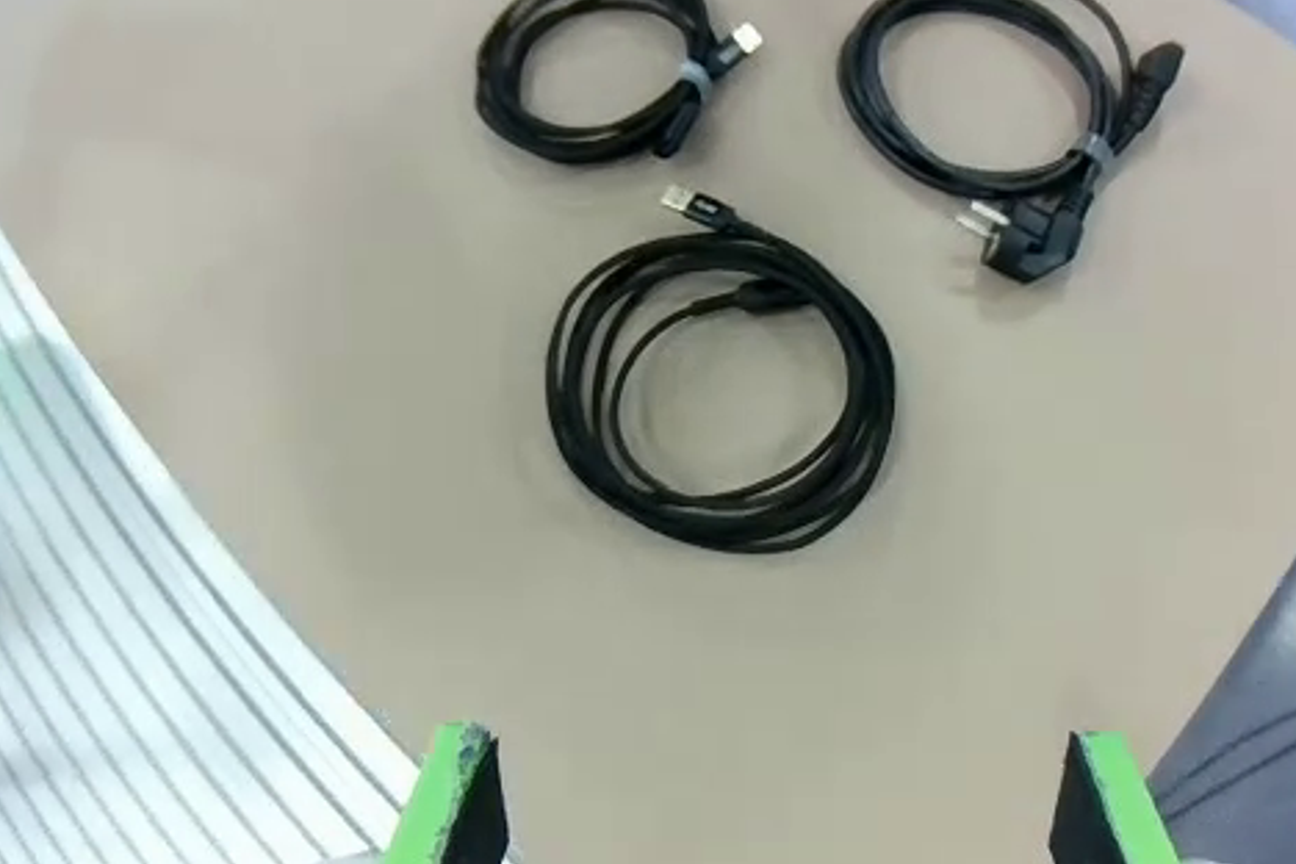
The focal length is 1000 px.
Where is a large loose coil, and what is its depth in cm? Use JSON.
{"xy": [585, 397], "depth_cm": 46.4}
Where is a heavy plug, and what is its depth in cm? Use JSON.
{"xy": [1050, 236], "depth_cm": 44.9}
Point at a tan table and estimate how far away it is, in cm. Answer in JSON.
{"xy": [1189, 416], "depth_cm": 44.0}
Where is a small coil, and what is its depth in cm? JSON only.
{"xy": [510, 70], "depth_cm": 51.4}
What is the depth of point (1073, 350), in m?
0.453
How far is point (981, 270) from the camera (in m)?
0.468
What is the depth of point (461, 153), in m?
0.512
